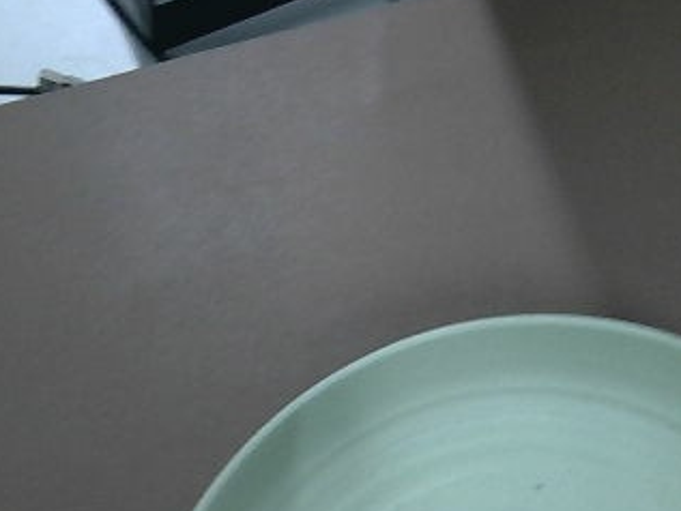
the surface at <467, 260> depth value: 32.3cm
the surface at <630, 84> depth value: 34.6cm
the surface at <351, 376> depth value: 28.3cm
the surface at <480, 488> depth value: 29.4cm
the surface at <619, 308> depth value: 31.9cm
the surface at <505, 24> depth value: 35.2cm
